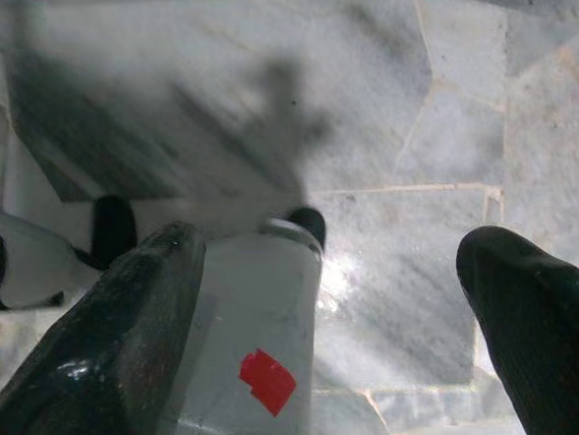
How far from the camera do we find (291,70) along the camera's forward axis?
605 millimetres

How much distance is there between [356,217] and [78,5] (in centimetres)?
53.6

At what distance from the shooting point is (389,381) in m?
0.621

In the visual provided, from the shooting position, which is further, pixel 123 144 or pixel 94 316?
pixel 123 144

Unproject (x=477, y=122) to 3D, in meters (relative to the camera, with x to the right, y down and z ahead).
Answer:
(0.285, -0.144, 0.599)

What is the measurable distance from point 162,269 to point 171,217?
1.892ft

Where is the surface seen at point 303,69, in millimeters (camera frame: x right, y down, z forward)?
(21, -224, 604)

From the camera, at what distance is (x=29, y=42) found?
625mm

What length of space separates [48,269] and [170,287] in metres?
0.380

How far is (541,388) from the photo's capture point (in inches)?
2.71

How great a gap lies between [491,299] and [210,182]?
56.5 cm

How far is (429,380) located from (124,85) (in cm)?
65.9

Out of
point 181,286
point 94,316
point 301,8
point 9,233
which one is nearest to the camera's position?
point 94,316

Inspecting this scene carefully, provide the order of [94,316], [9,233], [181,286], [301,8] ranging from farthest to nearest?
[301,8], [9,233], [181,286], [94,316]

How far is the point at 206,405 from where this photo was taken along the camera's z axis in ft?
0.335

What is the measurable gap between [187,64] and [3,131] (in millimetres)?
308

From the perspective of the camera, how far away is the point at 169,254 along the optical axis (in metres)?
0.079

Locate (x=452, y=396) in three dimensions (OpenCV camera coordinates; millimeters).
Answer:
(257, 280, 621)

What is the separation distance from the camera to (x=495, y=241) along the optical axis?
0.088 m

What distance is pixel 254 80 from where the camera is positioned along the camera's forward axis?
1.997 ft

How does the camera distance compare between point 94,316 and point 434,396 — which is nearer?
point 94,316

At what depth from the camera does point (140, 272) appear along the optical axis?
0.233 ft

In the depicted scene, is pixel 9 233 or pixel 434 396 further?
pixel 434 396
